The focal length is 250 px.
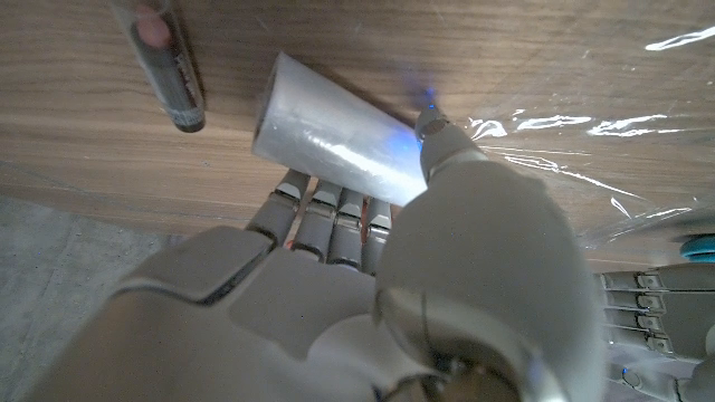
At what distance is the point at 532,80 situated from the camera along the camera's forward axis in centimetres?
12.2

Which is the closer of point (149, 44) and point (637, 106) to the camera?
point (149, 44)

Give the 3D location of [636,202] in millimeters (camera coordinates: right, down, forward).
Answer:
(258, -6, 234)

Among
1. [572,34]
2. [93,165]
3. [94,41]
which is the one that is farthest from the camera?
[93,165]

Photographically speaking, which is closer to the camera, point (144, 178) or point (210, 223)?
point (144, 178)

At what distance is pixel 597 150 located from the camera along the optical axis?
166 millimetres

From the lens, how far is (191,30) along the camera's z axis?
0.371 feet

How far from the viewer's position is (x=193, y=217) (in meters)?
0.46

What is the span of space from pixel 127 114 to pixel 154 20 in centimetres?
11.7

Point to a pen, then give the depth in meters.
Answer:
(168, 61), 0.110 meters

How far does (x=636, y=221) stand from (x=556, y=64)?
0.29 meters

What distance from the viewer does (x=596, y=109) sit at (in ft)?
0.44

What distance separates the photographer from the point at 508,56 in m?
0.11

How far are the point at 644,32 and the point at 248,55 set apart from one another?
16.8cm

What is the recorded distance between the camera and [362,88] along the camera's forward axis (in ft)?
0.45

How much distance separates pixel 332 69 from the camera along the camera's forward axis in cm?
12.6

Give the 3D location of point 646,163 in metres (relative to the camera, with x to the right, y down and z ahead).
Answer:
(0.201, -0.030, 0.175)

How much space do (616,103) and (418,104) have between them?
3.95 inches

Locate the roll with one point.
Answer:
[334,141]
